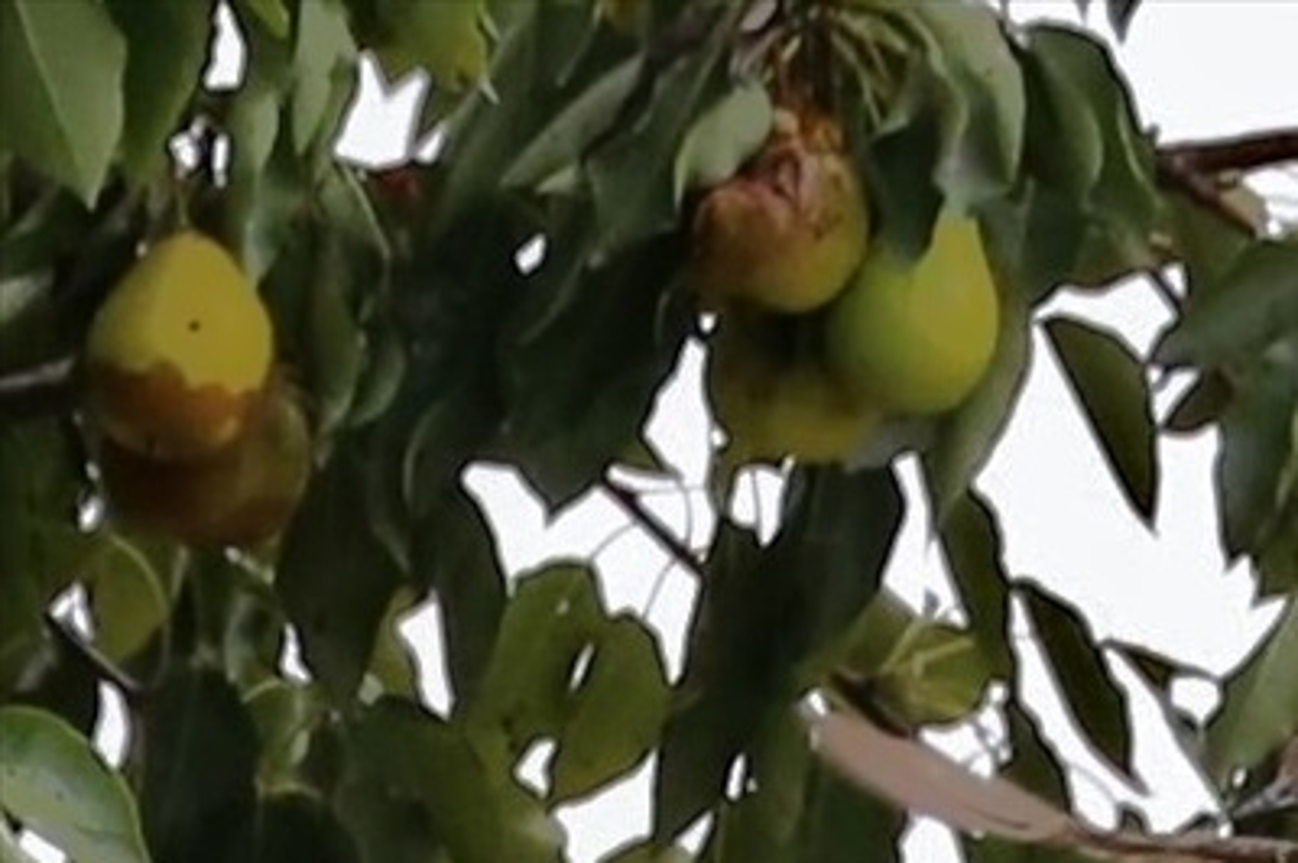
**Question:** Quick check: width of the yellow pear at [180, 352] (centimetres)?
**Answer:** 5 cm

